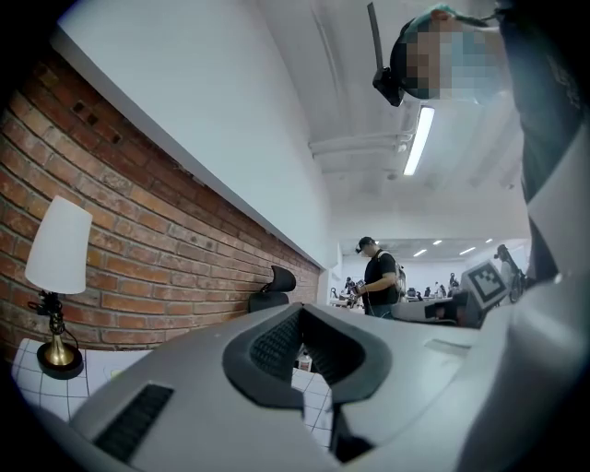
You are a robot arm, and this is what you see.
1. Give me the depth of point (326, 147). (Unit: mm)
1687 mm
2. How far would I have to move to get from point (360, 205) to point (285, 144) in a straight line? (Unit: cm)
266.0 cm
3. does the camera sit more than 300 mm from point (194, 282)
yes
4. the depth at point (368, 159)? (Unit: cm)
205.1 cm
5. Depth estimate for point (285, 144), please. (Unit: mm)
1022 mm
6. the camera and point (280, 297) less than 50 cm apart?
no
